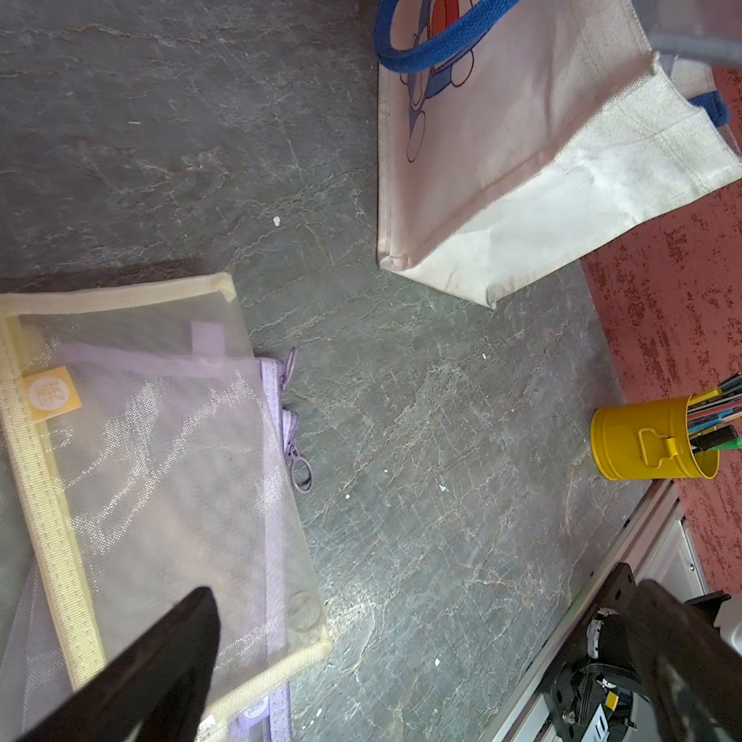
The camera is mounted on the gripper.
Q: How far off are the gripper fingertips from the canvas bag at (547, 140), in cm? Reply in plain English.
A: The distance from the fingertips to the canvas bag at (547, 140) is 25.5 cm.
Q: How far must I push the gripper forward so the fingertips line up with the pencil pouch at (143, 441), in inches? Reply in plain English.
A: Along where the gripper points, the separation between its tips and the pencil pouch at (143, 441) is 5.2 in.
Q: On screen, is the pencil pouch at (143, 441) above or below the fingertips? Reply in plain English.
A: In the picture, the pencil pouch at (143, 441) is above the fingertips.
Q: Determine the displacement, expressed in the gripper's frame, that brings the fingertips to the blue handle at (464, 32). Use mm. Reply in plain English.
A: The fingertips will meet the blue handle at (464, 32) after a gripper-frame move of 24 mm right, 145 mm up and 253 mm forward.
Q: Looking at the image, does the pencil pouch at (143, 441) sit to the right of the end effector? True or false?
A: false
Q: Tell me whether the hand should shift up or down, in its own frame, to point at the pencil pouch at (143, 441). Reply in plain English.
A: To aim directly at the pencil pouch at (143, 441), the end effector must shift, in its own frame, down.
